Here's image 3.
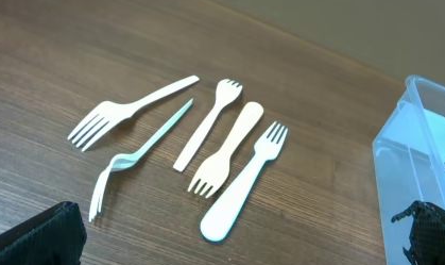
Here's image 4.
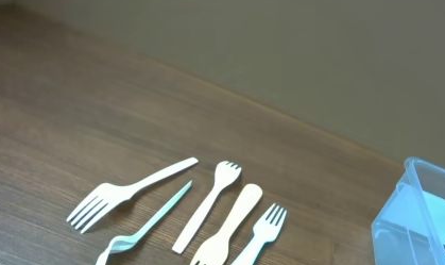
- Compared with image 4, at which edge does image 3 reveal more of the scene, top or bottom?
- bottom
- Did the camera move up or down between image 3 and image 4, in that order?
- up
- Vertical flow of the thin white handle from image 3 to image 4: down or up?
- down
